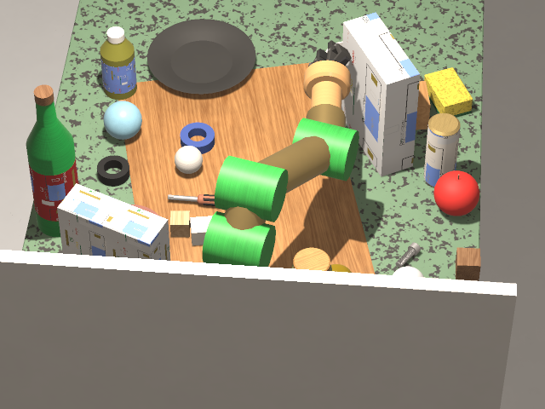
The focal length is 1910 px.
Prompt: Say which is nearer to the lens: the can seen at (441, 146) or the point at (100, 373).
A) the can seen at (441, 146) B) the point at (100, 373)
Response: B

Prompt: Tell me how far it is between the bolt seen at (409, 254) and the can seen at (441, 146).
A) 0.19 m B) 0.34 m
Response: A

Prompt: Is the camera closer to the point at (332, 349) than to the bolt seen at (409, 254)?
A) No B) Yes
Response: B

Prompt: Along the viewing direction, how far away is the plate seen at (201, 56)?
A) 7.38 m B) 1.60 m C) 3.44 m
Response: C

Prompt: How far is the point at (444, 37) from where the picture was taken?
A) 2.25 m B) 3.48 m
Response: B

